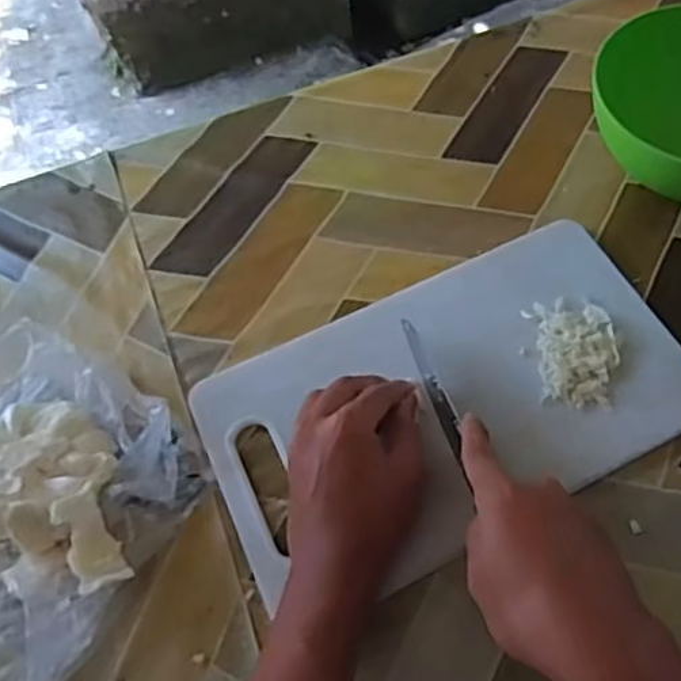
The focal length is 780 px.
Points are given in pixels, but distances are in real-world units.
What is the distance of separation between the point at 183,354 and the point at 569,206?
1.076 ft

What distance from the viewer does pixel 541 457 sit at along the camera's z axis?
510 mm

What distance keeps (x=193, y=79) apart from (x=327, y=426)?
1.960 m

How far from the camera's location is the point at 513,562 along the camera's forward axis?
1.289 ft

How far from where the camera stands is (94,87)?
2271mm

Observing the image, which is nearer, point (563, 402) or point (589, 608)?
point (589, 608)

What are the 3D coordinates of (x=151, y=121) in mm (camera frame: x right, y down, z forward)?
(-503, -602, 2218)

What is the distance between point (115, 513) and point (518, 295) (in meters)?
0.315

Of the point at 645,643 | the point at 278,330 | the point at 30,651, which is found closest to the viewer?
the point at 645,643

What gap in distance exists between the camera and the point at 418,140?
2.248ft

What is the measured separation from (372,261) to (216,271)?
0.126m

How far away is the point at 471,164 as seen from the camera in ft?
2.169

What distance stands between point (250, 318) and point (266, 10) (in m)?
1.774

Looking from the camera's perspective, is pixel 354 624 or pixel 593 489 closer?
pixel 354 624

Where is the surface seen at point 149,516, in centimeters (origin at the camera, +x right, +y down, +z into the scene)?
(-12.0, 11.3, 53.5)

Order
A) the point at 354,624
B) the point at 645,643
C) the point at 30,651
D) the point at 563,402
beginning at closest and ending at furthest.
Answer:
the point at 645,643, the point at 354,624, the point at 30,651, the point at 563,402

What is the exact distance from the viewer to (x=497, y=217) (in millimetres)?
631

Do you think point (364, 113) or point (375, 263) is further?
point (364, 113)

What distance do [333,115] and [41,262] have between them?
274 millimetres

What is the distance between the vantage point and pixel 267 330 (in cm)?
60.5

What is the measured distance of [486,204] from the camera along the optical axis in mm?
639

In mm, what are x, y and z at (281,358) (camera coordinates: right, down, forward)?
(-40, 13, 583)

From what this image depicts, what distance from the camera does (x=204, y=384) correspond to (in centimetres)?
58.3
